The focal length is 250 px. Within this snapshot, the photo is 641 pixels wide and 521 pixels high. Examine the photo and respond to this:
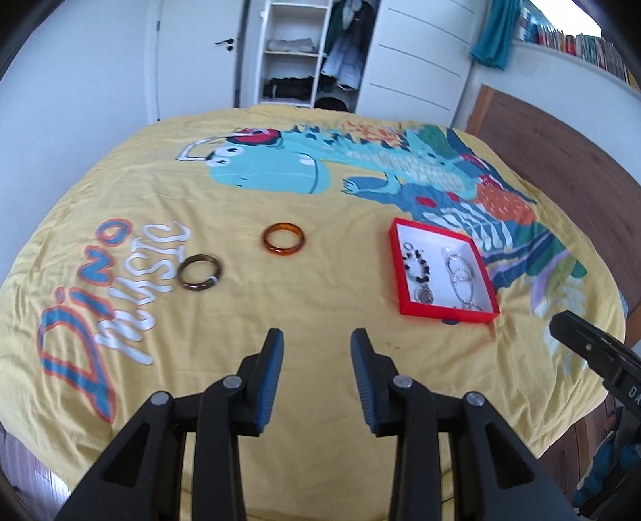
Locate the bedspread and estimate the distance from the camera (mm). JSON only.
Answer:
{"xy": [321, 201], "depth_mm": 540}

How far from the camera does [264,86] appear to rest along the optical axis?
139.6 cm

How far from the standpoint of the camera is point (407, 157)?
33.03 inches

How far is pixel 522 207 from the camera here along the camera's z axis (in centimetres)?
60.6

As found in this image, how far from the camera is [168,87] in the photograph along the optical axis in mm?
1476

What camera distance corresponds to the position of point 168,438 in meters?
0.05

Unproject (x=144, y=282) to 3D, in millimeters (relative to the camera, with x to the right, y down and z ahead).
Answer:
(-279, 33, 320)

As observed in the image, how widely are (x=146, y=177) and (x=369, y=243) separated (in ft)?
1.98

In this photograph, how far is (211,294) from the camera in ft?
1.13

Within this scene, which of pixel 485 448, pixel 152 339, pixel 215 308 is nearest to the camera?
pixel 485 448

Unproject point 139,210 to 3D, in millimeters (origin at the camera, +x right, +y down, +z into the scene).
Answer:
(-400, -115, 434)

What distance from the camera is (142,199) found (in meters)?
0.46

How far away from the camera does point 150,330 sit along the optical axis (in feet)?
0.90

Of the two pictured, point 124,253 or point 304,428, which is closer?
point 304,428

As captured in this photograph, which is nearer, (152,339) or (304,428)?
(304,428)

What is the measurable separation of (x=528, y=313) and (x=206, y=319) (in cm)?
62.2

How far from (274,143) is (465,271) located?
2.191ft

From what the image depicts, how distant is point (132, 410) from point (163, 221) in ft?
1.17

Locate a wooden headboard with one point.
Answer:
(563, 160)
